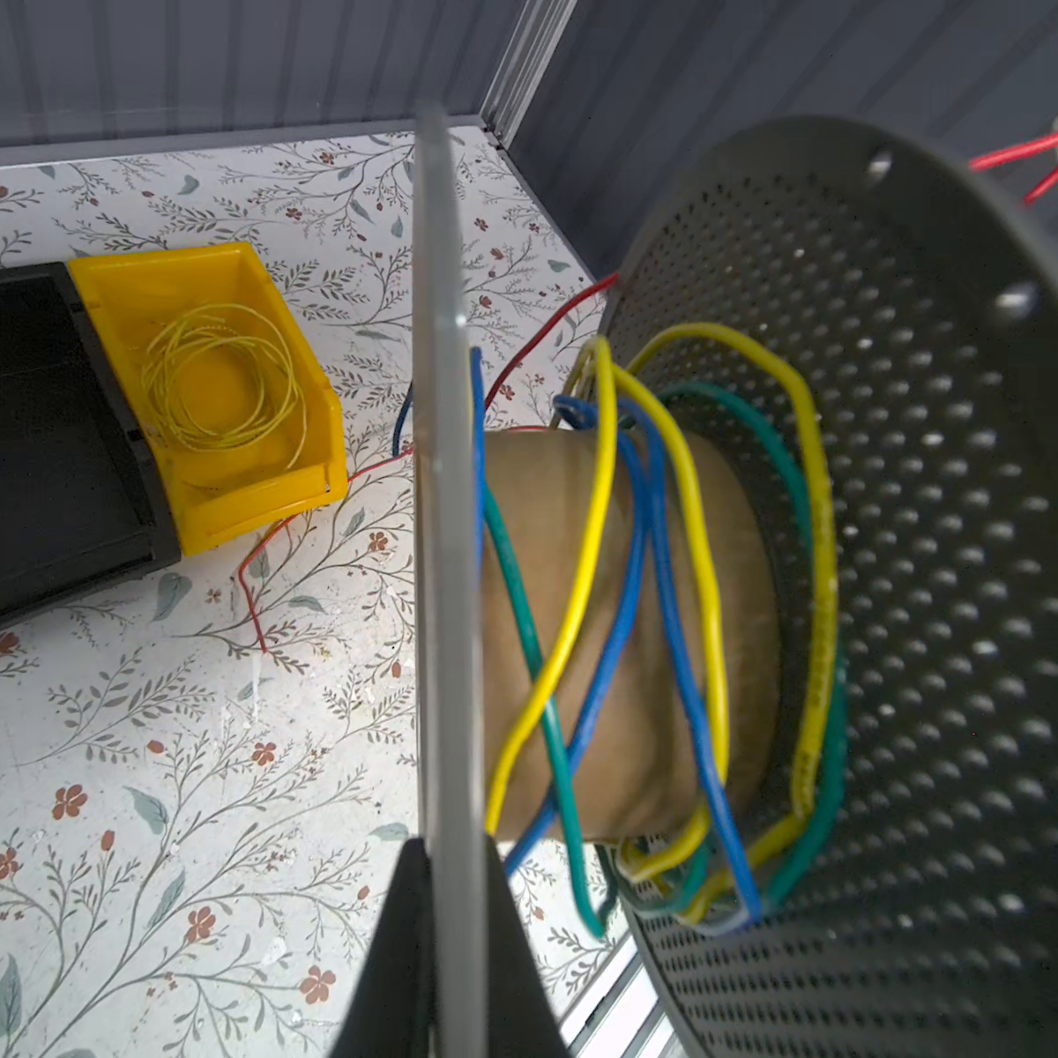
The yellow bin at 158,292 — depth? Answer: 40.7cm
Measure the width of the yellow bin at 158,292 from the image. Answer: 12.1cm
